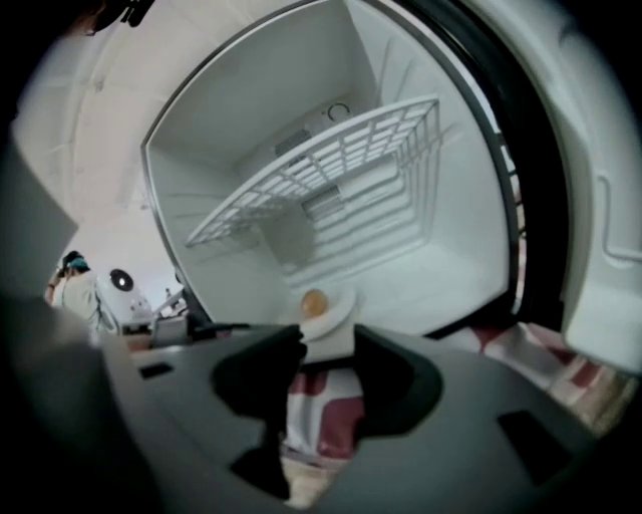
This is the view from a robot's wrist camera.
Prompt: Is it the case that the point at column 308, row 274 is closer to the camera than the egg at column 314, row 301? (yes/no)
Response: no

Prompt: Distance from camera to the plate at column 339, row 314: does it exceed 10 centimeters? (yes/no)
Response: yes

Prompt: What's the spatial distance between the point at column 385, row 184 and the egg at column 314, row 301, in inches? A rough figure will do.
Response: About 10 inches.

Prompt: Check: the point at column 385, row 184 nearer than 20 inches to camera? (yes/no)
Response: yes

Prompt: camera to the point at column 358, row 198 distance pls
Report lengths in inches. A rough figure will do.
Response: I'd say 12 inches.

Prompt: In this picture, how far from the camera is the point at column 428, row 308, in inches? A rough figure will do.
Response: Roughly 6 inches from the viewpoint.

